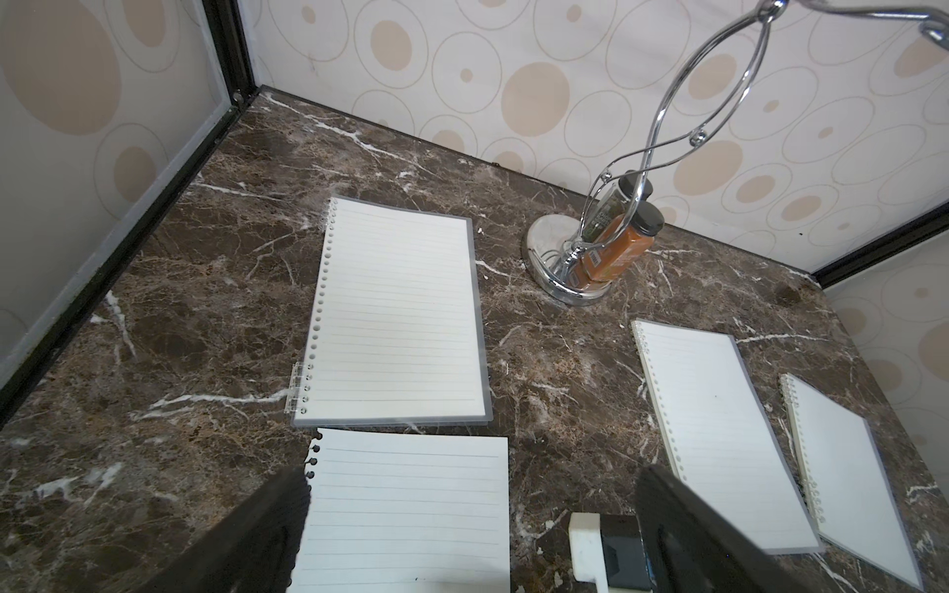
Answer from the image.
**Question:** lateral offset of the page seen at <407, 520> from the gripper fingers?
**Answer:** left by 54mm

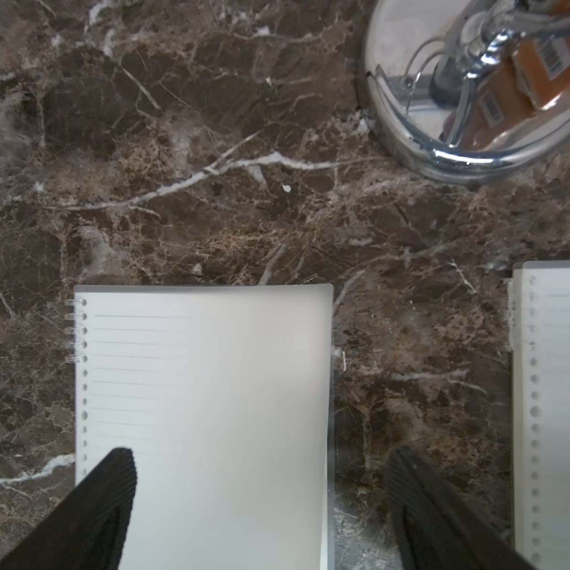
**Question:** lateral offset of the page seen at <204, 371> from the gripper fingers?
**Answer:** left by 39mm

